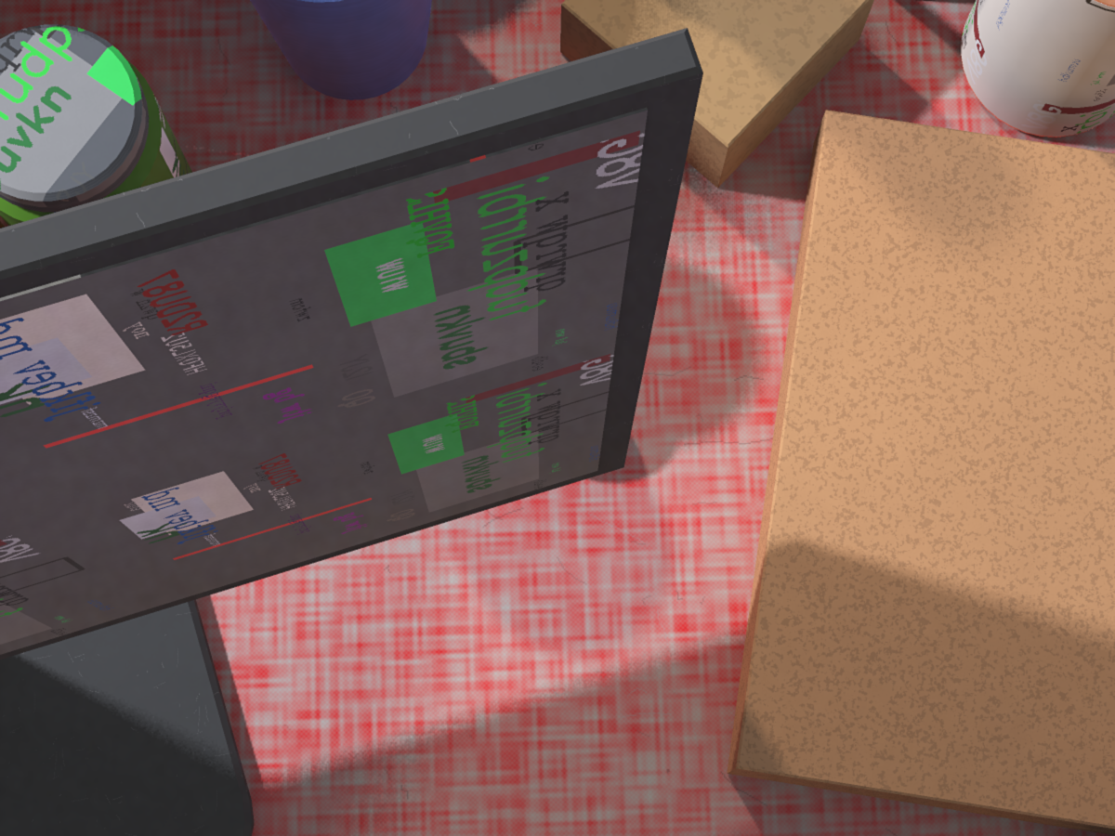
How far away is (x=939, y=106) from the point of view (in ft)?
2.510

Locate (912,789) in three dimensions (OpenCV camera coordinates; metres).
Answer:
(0.117, 0.122, 0.675)

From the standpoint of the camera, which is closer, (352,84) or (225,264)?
(225,264)

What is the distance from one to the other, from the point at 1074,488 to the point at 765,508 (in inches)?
4.16

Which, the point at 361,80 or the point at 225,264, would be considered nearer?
the point at 225,264

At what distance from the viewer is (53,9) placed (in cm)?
77.1

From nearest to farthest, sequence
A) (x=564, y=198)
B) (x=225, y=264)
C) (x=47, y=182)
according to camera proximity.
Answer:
(x=225, y=264) → (x=564, y=198) → (x=47, y=182)

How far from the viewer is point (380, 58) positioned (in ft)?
2.365

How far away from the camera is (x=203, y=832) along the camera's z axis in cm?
69.5

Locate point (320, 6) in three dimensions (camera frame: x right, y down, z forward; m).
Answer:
(-0.076, -0.131, 0.655)

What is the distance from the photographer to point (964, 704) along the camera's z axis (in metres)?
0.681

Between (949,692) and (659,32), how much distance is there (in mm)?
249

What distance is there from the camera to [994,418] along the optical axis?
70.3 cm

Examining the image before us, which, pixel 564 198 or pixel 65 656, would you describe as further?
pixel 65 656

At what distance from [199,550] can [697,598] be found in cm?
22.5

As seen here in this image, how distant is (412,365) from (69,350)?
0.319 ft

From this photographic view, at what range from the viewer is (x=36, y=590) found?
53.9 cm

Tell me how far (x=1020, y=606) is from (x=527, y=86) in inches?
16.36

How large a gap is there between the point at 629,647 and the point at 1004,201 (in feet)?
0.670

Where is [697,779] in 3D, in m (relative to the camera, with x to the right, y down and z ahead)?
(0.048, 0.125, 0.710)

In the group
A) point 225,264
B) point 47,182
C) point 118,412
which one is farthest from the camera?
point 47,182

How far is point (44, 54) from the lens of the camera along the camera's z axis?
64.7 cm

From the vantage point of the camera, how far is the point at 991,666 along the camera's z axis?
0.684 m
